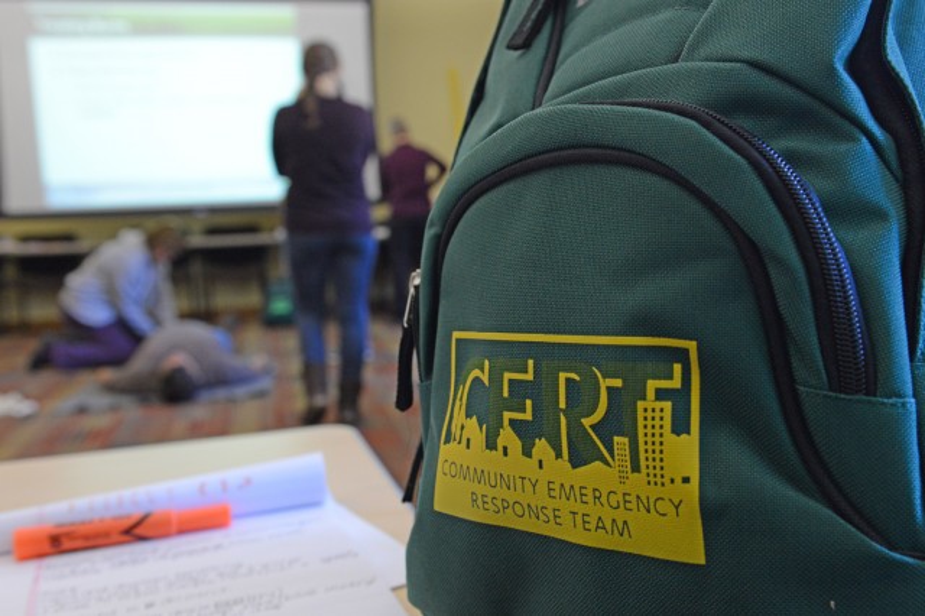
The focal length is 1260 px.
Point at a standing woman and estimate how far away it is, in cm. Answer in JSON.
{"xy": [328, 226], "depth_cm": 487.4}
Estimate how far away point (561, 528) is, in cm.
115.4
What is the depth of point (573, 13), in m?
1.32
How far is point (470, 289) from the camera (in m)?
1.26
